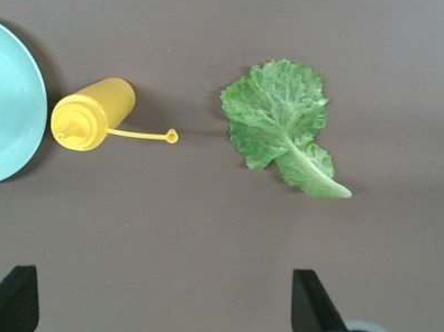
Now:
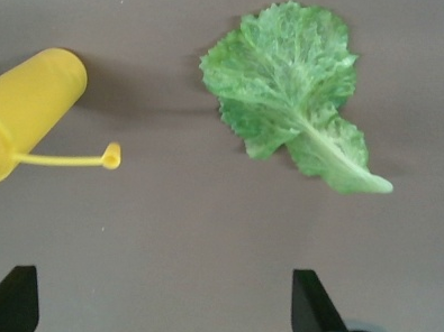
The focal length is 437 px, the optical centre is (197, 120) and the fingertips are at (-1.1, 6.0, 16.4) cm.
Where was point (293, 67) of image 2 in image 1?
[285, 103]
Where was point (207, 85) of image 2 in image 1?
[224, 111]
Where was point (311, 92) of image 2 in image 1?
[296, 122]
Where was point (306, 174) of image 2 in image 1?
[289, 184]
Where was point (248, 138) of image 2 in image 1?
[249, 155]
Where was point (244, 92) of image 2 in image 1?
[250, 117]
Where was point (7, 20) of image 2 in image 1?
[84, 56]
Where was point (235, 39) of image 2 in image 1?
[245, 82]
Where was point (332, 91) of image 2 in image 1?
[310, 124]
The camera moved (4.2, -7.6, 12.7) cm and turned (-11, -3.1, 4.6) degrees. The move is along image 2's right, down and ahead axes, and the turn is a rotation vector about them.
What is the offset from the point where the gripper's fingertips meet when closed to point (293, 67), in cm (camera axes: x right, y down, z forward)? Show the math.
Match in image 1: (285, 103)
Lens distortion: small
Corrected for the turn = (285, 103) rotated by (11, 3.1, -4.6) degrees = (308, 8)
Parallax in y = 8 − 67 = -59 px
Pixels from centre = 8 − 120 = -112 px
Depth = (focal length × move down − pixels from centre × move ahead) / parallax = (437 × (-7.6) − (-112) × 12.7) / (-59) = (-3321.2 − (-1422.4)) / (-59) = -1898.8 / (-59) = 32.2 cm
Right of the camera = (x − centre x) × depth / focal length = (293 − 197) × 32.2 / 437 = 7.1 cm
Down from the camera = (y − centre y) × depth / focal length = (67 − 120) × 32.2 / 437 = -3.9 cm
From the fingertips = (right, down, depth) − fingertips = (7.1, -3.9, 32.2) − (-1.1, 6.0, 16.4) = (8.2, -9.9, 15.8) cm
Between the fingers? no
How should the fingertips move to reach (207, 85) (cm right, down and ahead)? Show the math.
Match in image 1: (224, 111)
Lens distortion: small
Corrected for the turn = (224, 111) rotated by (11, 3.1, -4.6) degrees = (245, 22)
Parallax in y = 22 − 85 = -63 px
Pixels from centre = 22 − 120 = -98 px
Depth = (focal length × move down − pixels from centre × move ahead) / parallax = (437 × (-7.6) − (-98) × 12.7) / (-63) = (-3321.2 − (-1244.6)) / (-63) = -2076.6 / (-63) = 33.0 cm
Right of the camera = (x − centre x) × depth / focal length = (207 − 197) × 33.0 / 437 = 0.8 cm
Down from the camera = (y − centre y) × depth / focal length = (85 − 120) × 33.0 / 437 = -2.6 cm
From the fingertips = (right, down, depth) − fingertips = (0.8, -2.6, 33.0) − (-1.1, 6.0, 16.4) = (1.9, -8.6, 16.6) cm
Between the fingers? no
